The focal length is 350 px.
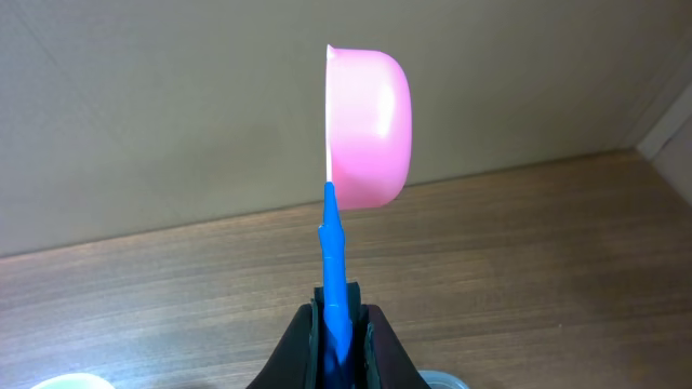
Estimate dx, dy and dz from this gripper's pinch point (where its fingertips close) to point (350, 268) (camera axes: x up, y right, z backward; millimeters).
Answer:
(-74, 12, -415)

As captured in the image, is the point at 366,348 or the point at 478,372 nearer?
the point at 366,348

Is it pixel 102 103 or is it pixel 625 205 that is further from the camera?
pixel 625 205

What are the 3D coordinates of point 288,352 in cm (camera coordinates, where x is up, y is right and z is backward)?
(-3.0, -1.0, -6.6)

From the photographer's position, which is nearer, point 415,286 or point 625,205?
point 415,286

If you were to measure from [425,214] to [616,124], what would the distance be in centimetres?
32.8

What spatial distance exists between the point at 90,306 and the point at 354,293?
588 millimetres

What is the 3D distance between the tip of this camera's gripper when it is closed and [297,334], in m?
0.02

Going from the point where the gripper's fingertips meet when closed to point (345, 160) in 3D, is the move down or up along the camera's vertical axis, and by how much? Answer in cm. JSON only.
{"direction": "up", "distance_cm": 4.8}

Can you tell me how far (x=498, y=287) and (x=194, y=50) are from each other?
1.541 ft

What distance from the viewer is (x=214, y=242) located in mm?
562

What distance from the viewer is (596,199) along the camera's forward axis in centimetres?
53.6

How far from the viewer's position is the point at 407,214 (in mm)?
555

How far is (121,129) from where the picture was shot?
0.42m

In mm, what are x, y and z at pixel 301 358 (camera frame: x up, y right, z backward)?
(-30, -8, -65)

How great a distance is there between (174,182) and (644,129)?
73.4 cm

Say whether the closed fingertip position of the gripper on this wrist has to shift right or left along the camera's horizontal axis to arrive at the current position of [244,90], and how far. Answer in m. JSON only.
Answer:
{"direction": "left", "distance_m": 0.113}

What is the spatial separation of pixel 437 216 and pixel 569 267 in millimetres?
189

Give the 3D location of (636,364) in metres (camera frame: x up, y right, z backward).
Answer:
(-0.196, 0.337, -0.399)

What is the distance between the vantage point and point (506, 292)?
465mm

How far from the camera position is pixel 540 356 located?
0.41 meters

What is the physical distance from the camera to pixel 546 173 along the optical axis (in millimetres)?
575

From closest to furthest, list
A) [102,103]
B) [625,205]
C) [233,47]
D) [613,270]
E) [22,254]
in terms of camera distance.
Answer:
[233,47] < [102,103] < [613,270] < [625,205] < [22,254]

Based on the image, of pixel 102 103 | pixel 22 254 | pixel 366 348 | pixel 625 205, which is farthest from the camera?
pixel 22 254

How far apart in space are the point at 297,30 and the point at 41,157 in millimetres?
368

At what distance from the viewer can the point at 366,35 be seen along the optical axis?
14.75 inches

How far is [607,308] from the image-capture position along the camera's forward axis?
1.439 feet
